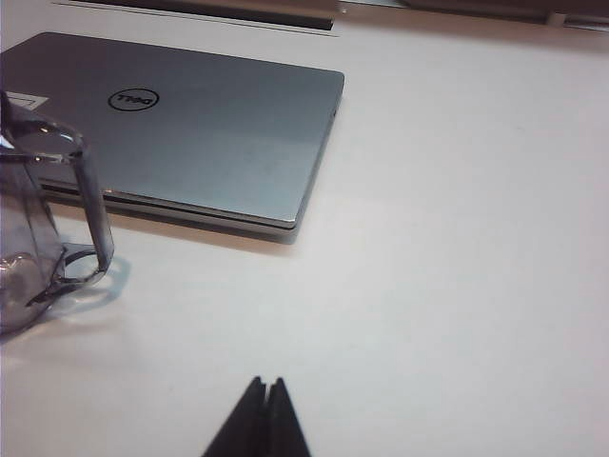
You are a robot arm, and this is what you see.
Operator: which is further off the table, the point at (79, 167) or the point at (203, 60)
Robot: The point at (79, 167)
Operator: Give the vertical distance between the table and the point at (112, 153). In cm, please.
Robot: 2.0 centimetres
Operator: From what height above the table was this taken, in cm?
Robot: 19.5 centimetres
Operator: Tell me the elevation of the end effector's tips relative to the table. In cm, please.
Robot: 10.2 centimetres
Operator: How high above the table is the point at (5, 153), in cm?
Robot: 9.9 centimetres
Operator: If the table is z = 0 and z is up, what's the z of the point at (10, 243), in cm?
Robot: 5.1 centimetres
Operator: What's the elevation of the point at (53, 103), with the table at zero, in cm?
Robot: 2.1 centimetres
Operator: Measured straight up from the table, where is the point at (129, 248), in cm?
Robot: 0.0 centimetres
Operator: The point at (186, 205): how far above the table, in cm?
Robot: 1.8 centimetres
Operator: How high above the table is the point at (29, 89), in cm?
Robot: 2.1 centimetres
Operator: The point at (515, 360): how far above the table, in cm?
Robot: 0.0 centimetres
